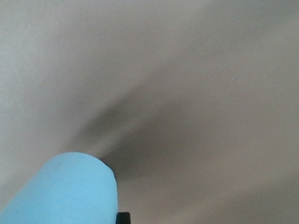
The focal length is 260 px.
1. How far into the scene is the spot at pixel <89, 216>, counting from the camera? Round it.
about 12 cm
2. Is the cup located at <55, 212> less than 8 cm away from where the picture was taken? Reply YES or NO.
NO
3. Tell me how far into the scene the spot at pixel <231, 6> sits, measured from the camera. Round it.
about 33 cm
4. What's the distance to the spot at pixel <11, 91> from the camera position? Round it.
about 38 cm
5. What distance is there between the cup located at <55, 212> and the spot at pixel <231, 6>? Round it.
about 31 cm
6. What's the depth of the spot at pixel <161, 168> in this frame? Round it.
about 45 cm
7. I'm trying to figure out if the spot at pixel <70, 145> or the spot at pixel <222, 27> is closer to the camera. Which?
the spot at pixel <222, 27>
